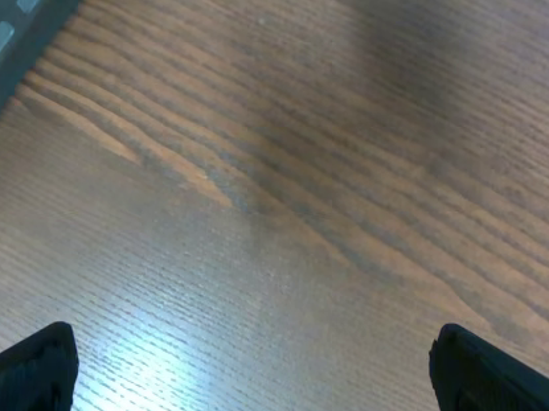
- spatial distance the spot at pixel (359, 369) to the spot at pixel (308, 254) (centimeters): 6.9
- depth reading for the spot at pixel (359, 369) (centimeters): 24.4
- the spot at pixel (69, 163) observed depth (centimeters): 24.6
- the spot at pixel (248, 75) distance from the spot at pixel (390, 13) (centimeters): 9.6
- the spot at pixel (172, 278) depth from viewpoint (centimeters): 24.3
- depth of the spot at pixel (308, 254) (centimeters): 24.8
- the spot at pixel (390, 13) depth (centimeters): 26.3
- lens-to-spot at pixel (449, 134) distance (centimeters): 25.8
